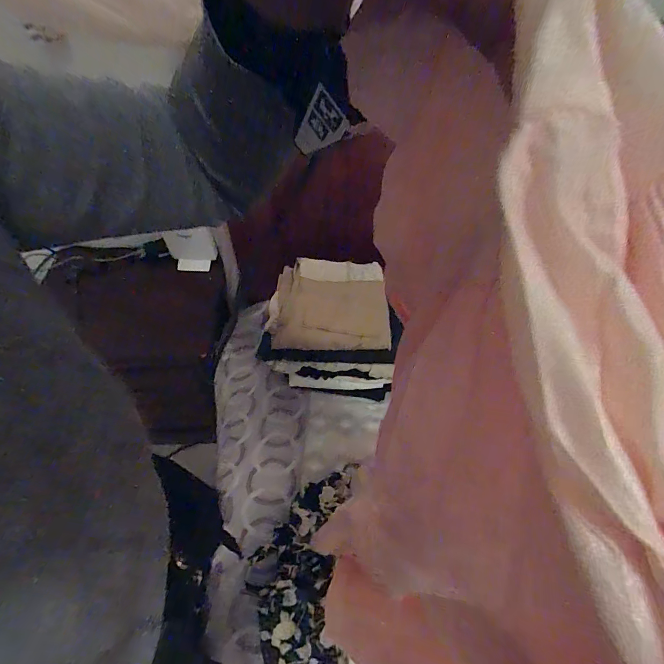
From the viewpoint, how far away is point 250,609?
26.00 inches

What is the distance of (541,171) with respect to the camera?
7.5 cm

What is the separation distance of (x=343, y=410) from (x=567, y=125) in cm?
83.8

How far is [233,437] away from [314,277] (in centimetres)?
40.4

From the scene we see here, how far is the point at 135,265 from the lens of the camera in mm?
1042

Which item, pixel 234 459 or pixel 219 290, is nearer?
pixel 234 459

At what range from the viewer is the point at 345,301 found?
81.2 centimetres

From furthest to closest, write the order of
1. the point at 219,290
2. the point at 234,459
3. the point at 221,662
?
the point at 219,290
the point at 234,459
the point at 221,662

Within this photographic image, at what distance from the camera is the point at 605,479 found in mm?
72

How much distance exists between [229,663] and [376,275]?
2.441 feet

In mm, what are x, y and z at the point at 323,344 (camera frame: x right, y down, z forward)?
(-17, 26, 797)

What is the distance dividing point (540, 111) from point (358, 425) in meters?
0.83

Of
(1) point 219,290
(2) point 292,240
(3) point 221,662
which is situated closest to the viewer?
(3) point 221,662

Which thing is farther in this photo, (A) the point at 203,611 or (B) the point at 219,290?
(B) the point at 219,290

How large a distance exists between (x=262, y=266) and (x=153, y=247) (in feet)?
1.00

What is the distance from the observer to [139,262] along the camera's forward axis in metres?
1.04

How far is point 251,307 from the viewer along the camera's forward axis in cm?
102.1

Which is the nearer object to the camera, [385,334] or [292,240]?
[385,334]

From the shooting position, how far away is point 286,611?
647 mm

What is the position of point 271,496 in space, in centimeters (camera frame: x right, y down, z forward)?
(-12.2, 33.1, 77.3)

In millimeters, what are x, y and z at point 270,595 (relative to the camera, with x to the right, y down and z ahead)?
(-106, 451, 659)

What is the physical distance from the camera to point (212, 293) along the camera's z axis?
1.04 metres

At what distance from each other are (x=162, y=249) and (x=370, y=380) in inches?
25.58
